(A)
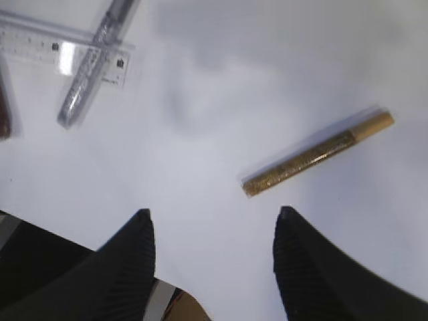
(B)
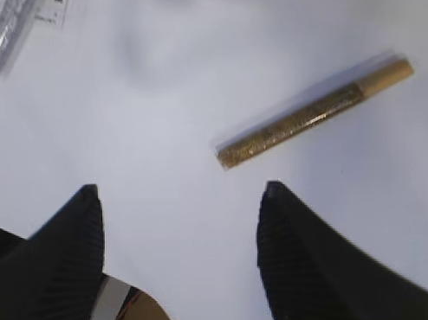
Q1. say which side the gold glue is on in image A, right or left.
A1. Right.

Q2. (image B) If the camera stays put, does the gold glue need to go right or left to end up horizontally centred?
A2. Left.

